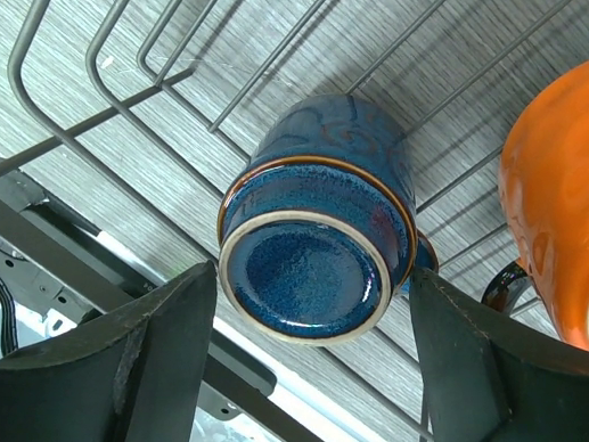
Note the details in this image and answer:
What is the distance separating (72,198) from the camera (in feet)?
0.89

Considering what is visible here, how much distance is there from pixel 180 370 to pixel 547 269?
10.3cm

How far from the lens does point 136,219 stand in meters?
0.27

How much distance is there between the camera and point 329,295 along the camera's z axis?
131mm

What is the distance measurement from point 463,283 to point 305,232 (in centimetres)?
15.0

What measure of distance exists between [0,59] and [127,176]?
8.2 centimetres

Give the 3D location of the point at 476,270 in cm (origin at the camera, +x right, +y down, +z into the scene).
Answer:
(9.8, 2.7, 23.4)

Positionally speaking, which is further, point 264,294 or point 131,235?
point 131,235

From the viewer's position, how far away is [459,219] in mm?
220

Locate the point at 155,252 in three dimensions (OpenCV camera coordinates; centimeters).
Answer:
(-8.5, 1.9, 27.9)

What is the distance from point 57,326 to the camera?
34.0cm

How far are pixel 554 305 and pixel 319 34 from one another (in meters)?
0.14

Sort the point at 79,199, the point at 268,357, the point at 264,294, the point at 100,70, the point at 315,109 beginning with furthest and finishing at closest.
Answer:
the point at 268,357
the point at 79,199
the point at 100,70
the point at 315,109
the point at 264,294

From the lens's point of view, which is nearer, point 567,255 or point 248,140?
point 567,255

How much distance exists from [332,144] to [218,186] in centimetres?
11.7

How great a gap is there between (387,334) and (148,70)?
0.20 meters

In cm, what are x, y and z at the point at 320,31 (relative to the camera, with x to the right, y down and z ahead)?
(1.1, -8.1, 19.0)

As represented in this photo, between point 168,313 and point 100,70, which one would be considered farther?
point 100,70

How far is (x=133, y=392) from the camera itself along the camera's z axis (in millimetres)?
87

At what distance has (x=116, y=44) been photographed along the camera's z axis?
8.44 inches

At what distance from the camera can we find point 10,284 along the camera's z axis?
0.32 meters

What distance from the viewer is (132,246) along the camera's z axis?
0.920ft

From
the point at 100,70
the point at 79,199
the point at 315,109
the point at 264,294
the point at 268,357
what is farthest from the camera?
the point at 268,357
